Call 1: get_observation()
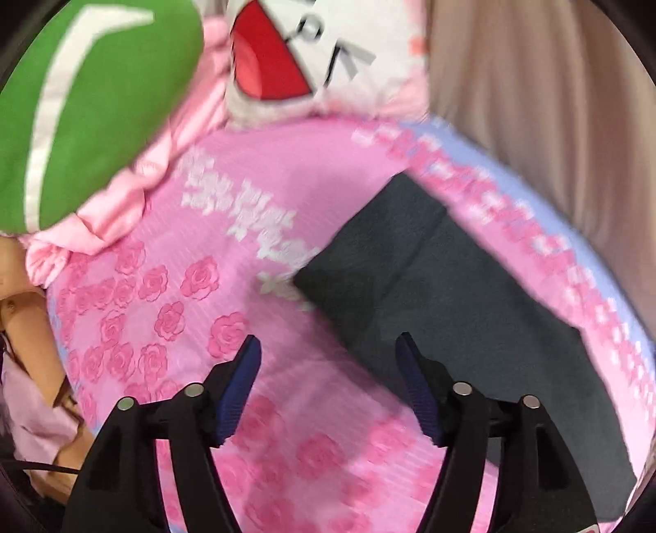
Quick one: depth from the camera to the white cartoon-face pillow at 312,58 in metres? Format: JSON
{"result_m": 0.240}
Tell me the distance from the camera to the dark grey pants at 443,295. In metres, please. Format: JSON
{"result_m": 0.175}
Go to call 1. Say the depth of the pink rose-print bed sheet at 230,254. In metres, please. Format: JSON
{"result_m": 0.202}
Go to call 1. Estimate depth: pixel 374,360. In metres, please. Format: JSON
{"result_m": 0.160}
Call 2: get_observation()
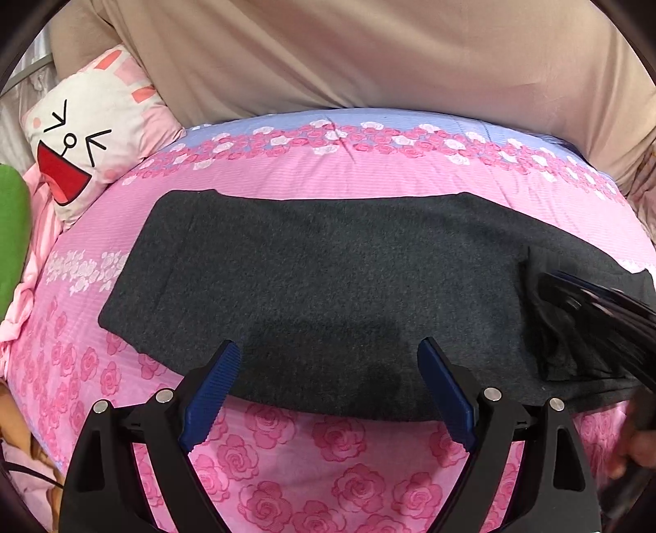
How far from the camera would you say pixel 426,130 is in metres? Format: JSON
{"result_m": 0.359}
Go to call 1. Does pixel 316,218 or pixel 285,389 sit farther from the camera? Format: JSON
{"result": "pixel 316,218"}
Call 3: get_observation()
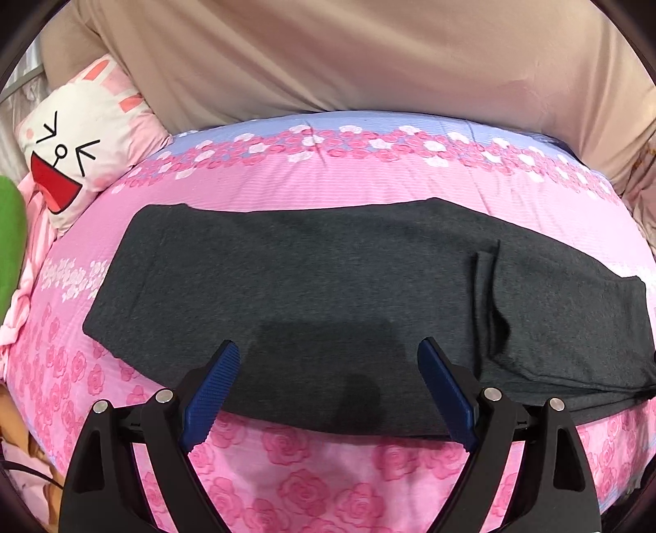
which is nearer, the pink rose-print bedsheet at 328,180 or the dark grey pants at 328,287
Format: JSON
{"result": "dark grey pants"}
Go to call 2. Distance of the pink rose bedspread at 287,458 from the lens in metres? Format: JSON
{"result_m": 0.117}
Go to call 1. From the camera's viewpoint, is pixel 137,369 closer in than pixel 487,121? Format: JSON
{"result": true}
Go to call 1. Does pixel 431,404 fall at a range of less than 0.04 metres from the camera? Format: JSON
{"result": false}
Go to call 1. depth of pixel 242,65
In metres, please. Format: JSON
{"result_m": 0.247}
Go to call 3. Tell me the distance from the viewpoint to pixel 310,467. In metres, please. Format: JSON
{"result_m": 0.119}
